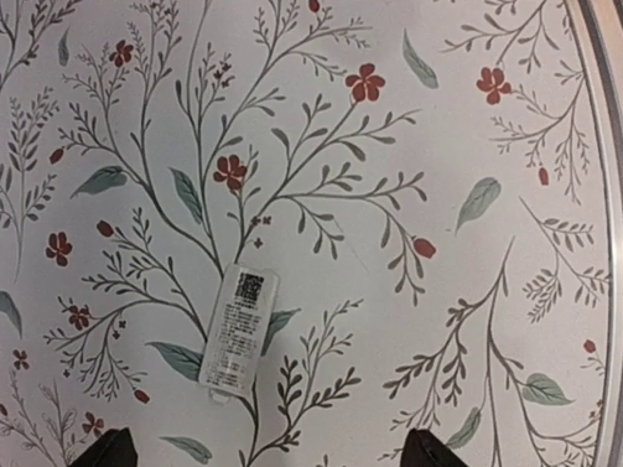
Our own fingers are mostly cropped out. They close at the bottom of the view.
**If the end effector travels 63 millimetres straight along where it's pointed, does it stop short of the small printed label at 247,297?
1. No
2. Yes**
2

